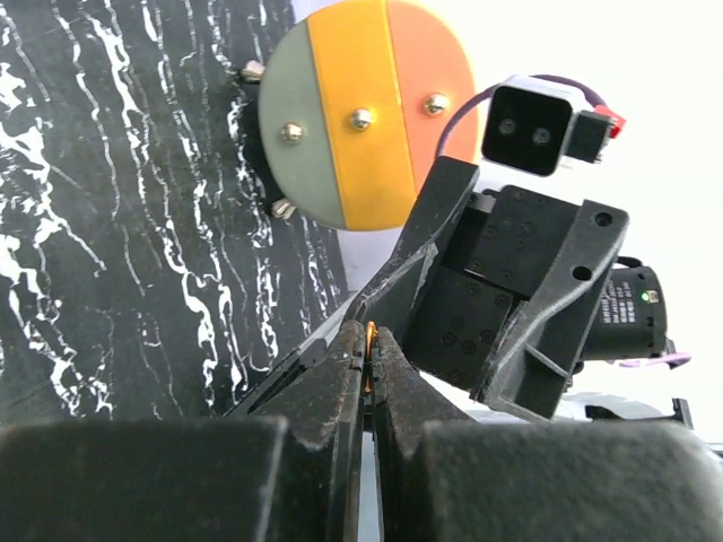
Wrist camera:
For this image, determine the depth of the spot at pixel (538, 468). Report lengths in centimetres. Around 3.1 centimetres.
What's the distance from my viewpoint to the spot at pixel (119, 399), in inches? It's about 13.1 inches away.
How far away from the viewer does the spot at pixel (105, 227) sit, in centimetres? Close to 34.0 centimetres.
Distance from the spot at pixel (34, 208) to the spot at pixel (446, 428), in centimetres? approx 33.0 centimetres
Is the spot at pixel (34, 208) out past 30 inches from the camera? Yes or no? No
